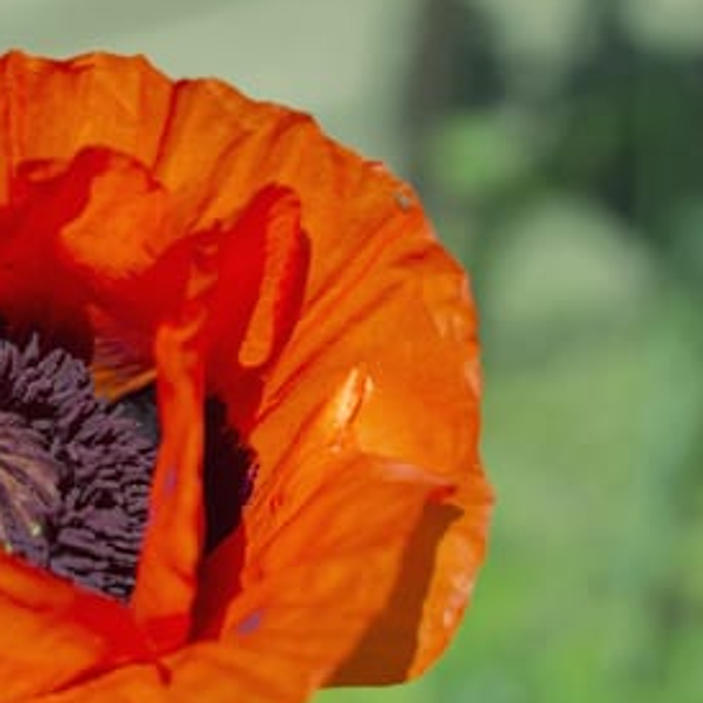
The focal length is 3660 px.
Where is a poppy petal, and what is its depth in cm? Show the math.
Pixel: (357, 324)
Opposite edges: (219, 83), (465, 601)
Size in the image = √((465 − 219)² + (601 − 83)²) = 573 px
Actual size ≈ 7.0 cm
Distance = focal length × actual size / size in the image = 3660 × 7.0 / 573 = 44.7 cm
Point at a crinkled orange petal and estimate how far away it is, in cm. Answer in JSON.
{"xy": [147, 699], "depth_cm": 39.8}
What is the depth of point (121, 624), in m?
0.41
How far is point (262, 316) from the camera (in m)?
0.46
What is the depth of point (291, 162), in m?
0.45
